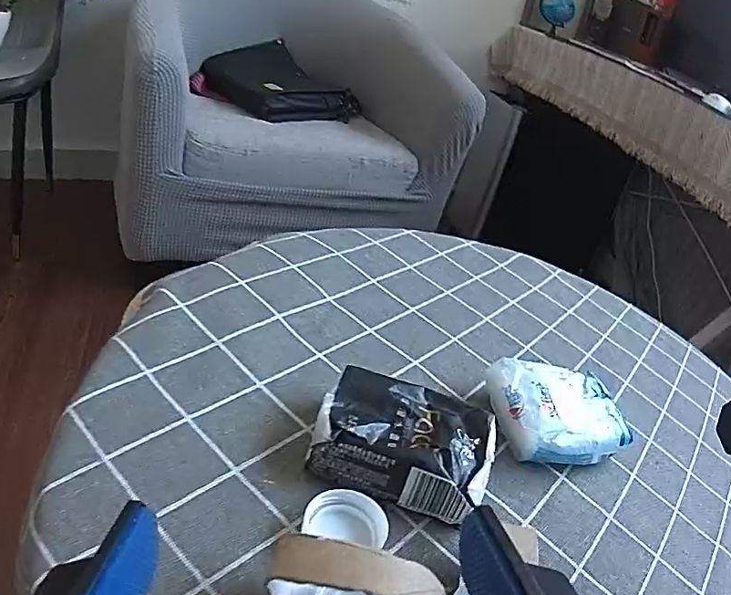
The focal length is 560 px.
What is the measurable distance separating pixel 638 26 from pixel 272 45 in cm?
111.3

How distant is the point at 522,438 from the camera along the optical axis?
0.248 metres

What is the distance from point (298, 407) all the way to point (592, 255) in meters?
1.725

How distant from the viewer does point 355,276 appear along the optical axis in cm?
35.1

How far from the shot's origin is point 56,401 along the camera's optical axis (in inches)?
32.41

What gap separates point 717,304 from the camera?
1.304m

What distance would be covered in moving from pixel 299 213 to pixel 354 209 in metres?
0.113

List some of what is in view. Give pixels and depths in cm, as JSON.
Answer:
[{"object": "flattened cardboard roll", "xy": [366, 571], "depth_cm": 14.8}, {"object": "tabletop", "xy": [722, 585], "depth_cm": 21.2}, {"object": "black packet", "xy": [398, 443], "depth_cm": 21.8}]

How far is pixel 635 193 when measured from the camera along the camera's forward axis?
1.638m

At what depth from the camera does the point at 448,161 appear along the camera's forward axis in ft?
3.774

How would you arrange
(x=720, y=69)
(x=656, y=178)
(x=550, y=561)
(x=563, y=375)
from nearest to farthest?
(x=550, y=561), (x=563, y=375), (x=720, y=69), (x=656, y=178)

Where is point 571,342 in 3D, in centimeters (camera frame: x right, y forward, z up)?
(14.0, 36.2, -2.7)

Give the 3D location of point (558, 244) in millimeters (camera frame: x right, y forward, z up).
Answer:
(615, 1716, 180)

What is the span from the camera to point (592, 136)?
152.7 centimetres

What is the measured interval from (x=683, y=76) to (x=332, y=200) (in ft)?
3.985

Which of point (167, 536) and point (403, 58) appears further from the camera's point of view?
point (403, 58)

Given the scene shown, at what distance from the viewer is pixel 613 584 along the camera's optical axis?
7.98 inches
